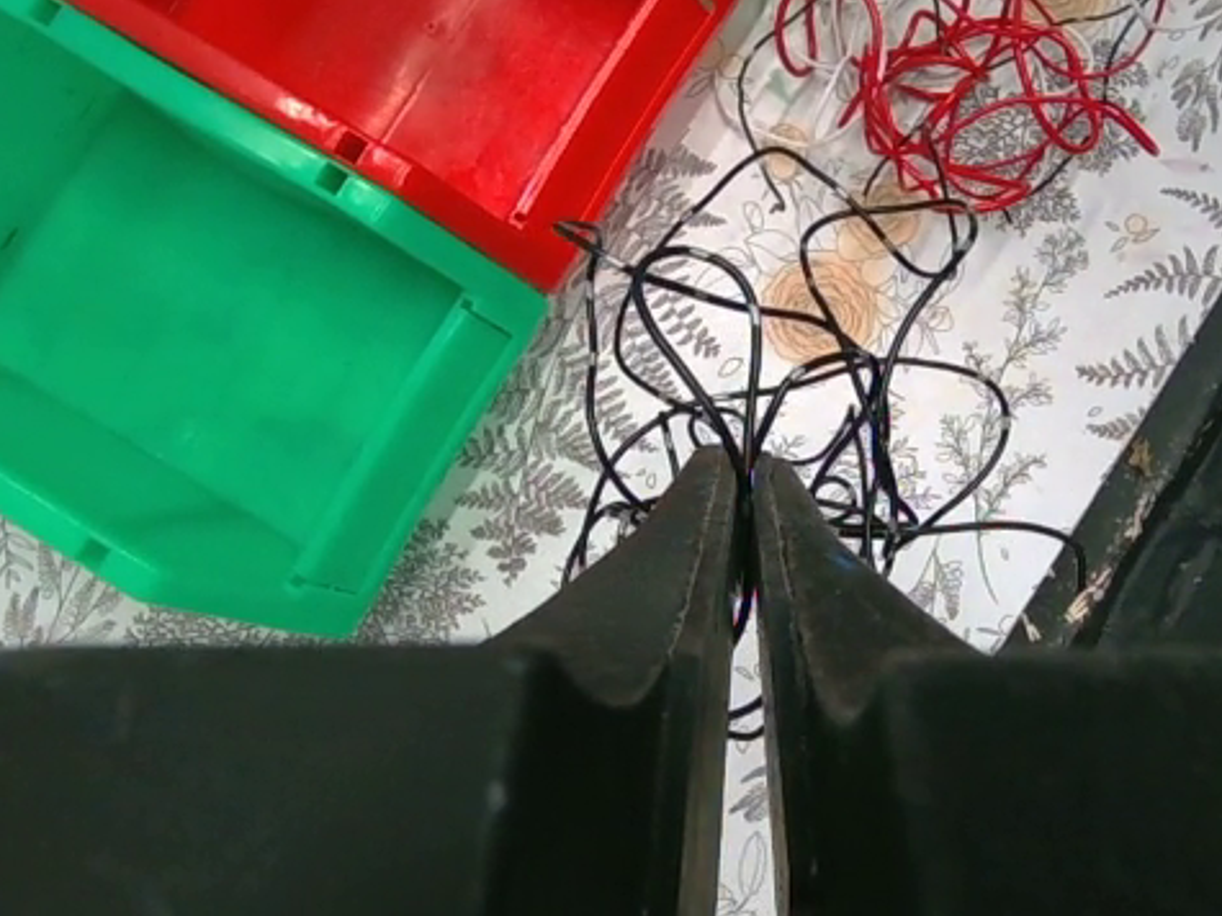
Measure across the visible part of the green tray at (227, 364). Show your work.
Real size ~ 11.9 cm
Opposite edges: (17, 521), (256, 118)
Size in pixels = sqrt((256 - 17)**2 + (521 - 118)**2) = 469 px
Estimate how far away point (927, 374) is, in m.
0.35
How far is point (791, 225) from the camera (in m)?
0.35
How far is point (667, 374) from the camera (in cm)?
34.2
